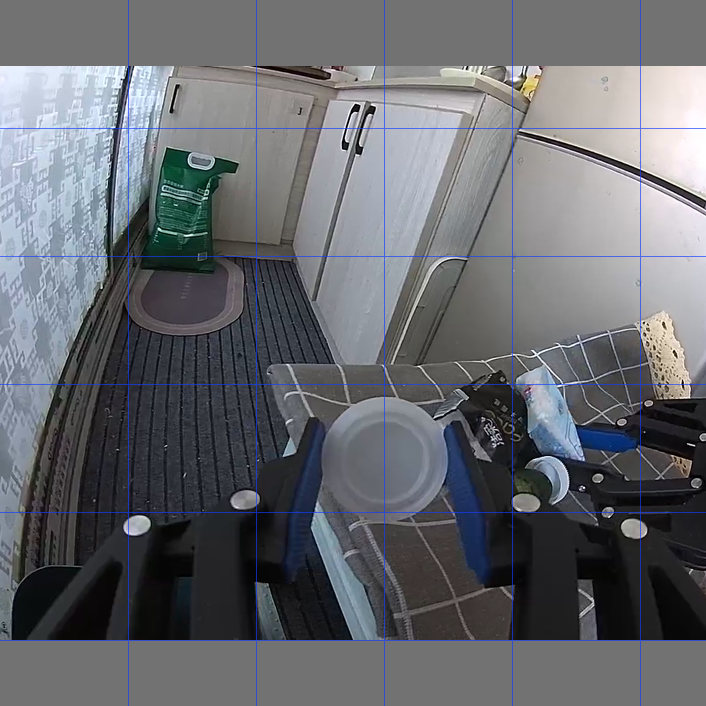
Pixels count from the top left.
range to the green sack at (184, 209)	1109 mm
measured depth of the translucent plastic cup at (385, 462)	115 mm
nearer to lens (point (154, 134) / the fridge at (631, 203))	the fridge at (631, 203)
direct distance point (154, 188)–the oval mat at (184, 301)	472 mm
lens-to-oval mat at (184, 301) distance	1060 mm
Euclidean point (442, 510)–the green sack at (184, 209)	1248 mm
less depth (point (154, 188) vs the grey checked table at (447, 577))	the grey checked table at (447, 577)
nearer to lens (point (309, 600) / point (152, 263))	point (309, 600)
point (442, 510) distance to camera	174 mm
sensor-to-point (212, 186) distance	1150 mm
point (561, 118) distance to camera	377 mm
